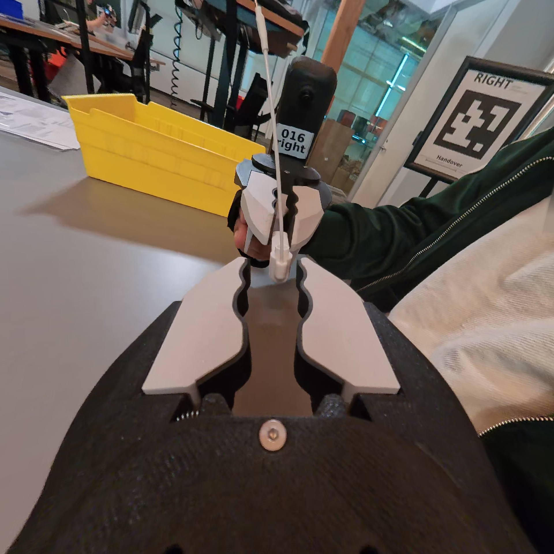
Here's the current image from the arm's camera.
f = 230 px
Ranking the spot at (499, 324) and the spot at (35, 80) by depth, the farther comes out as the spot at (35, 80).
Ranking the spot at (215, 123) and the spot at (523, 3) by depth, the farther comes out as the spot at (523, 3).
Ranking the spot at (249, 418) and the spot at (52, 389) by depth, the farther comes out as the spot at (52, 389).
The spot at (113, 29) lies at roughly 10.1 feet from the camera.
